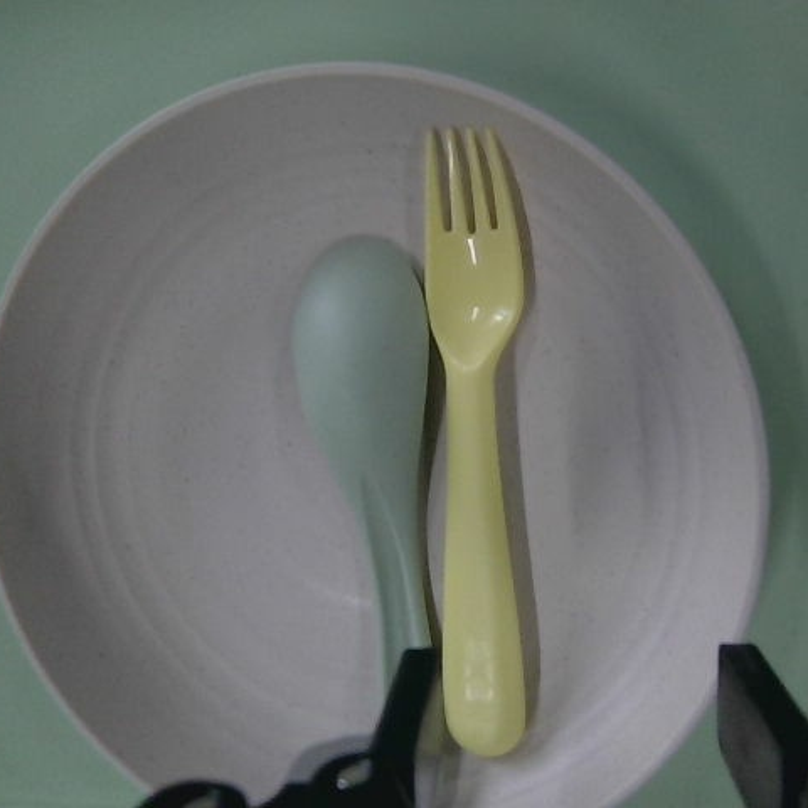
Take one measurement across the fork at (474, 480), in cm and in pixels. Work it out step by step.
Physical size ≈ 15.7 cm
Opposite edges: (473, 130), (475, 753)
Size in pixels = √((475 - 473)² + (753 - 130)²) = 623 px
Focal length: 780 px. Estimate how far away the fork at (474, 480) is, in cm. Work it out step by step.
Depth = focal length × physical size / size in pixels = 780 × 15.7 / 623 = 19.7 cm
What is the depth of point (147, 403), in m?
0.215
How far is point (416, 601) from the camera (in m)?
0.206
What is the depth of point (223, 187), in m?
0.200
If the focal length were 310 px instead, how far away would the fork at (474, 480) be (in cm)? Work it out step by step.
Depth = focal length × physical size / size in pixels = 310 × 15.7 / 623 = 7.8 cm
